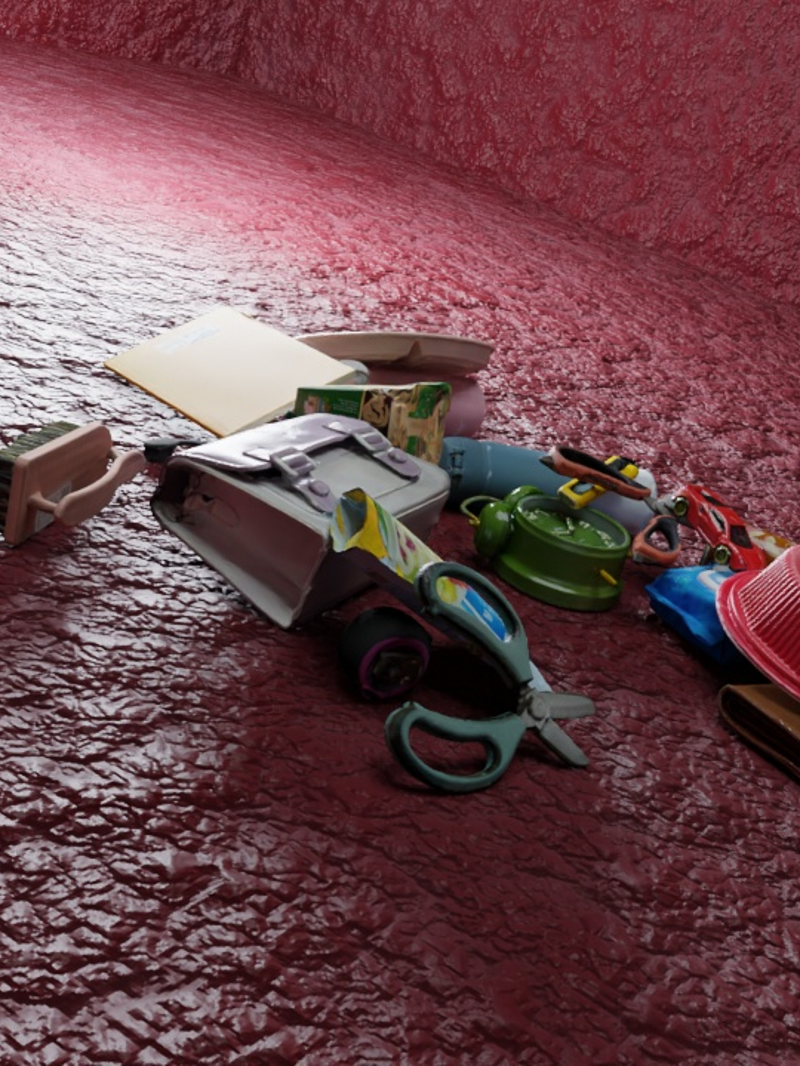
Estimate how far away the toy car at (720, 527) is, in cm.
117.3
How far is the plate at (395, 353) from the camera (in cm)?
138.5
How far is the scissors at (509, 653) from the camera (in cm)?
85.7
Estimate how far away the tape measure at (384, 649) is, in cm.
88.0
